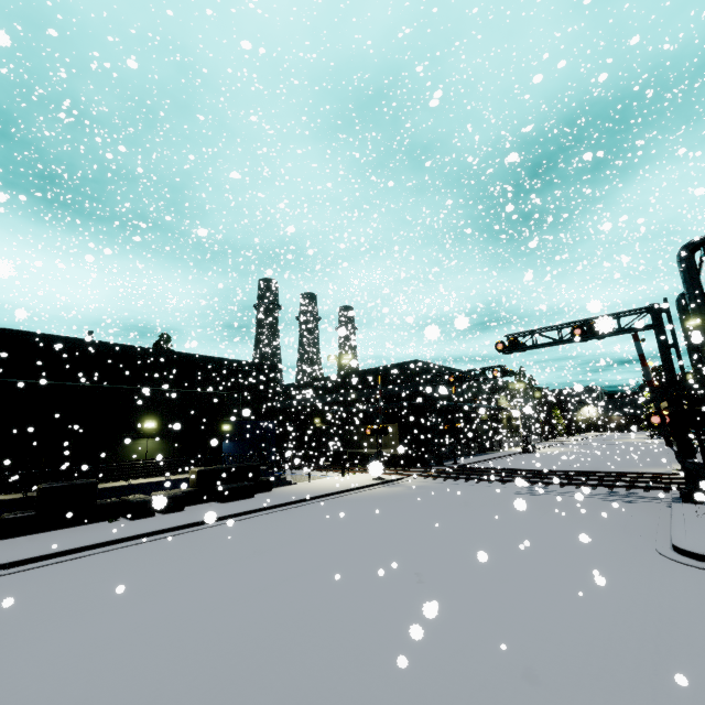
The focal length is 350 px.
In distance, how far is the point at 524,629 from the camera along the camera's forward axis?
6.62m

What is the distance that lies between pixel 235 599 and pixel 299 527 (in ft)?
21.2

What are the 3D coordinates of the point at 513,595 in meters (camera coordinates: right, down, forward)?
(3.64, 5.49, 7.96)

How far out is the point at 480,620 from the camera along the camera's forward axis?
6973 mm

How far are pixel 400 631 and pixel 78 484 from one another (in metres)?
15.5

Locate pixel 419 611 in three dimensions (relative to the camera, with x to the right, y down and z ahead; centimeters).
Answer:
(140, 546, 742)

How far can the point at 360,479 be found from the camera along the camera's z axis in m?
26.2

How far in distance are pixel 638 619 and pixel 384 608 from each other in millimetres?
4896

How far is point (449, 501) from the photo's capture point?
724 inches

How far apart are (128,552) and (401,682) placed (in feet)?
36.3

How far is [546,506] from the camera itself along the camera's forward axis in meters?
16.5

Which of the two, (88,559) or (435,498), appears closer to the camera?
(88,559)

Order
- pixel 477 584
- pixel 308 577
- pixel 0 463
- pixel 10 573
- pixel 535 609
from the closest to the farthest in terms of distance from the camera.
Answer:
pixel 535 609
pixel 477 584
pixel 308 577
pixel 10 573
pixel 0 463

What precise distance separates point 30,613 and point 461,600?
980cm

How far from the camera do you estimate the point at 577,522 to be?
535 inches

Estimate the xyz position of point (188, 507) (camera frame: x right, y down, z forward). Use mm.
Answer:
(-8534, 8075, 18391)

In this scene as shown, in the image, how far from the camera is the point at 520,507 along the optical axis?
158 inches

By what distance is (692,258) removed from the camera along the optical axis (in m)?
25.3

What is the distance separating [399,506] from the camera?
58.5ft

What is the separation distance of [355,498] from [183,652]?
48.3 ft

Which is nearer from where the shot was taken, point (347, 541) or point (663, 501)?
point (347, 541)

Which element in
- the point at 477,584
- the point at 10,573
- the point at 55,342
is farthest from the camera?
the point at 55,342

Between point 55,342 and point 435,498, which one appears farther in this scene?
point 55,342
